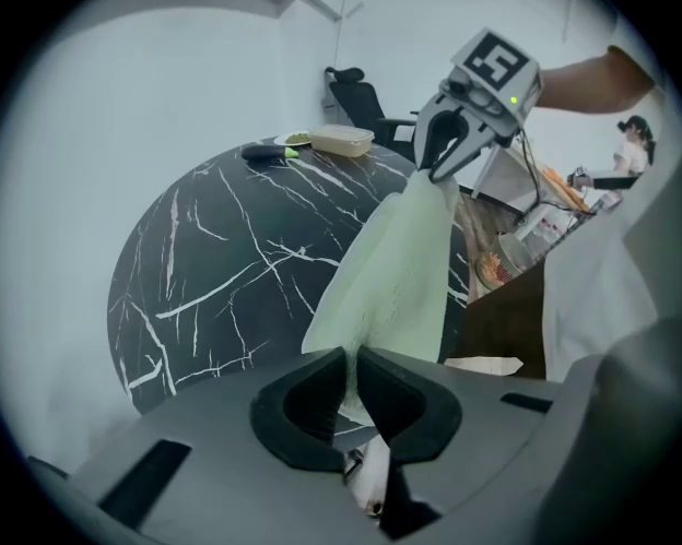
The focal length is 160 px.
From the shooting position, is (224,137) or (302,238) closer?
(302,238)

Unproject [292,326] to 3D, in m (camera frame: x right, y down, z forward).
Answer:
(-0.052, 0.058, 0.169)

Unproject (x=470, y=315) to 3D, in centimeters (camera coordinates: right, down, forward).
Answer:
(32.0, 10.8, 33.7)

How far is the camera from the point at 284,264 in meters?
0.21

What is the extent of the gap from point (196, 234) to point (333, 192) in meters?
0.26

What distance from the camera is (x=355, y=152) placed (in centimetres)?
35.2

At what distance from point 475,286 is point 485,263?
18.5 cm

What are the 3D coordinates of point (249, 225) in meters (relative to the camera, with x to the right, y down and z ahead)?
(-0.148, -0.076, 0.243)

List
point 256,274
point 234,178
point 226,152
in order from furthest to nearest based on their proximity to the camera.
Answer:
1. point 226,152
2. point 234,178
3. point 256,274

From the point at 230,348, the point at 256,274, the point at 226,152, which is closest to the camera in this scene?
the point at 230,348

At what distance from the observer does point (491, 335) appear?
0.831 ft

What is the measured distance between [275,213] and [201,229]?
145 millimetres

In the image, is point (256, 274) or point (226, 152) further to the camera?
point (226, 152)

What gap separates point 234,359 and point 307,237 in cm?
17.8

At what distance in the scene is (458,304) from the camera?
18.0 centimetres

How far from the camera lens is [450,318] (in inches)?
6.77

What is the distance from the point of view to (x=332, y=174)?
1.045ft

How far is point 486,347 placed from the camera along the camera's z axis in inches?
10.72

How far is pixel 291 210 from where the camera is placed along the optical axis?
0.26 m

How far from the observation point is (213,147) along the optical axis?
46.5 cm

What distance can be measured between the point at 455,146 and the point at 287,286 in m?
0.26

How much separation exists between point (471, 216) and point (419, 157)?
1.70 meters

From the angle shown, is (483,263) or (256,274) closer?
(256,274)
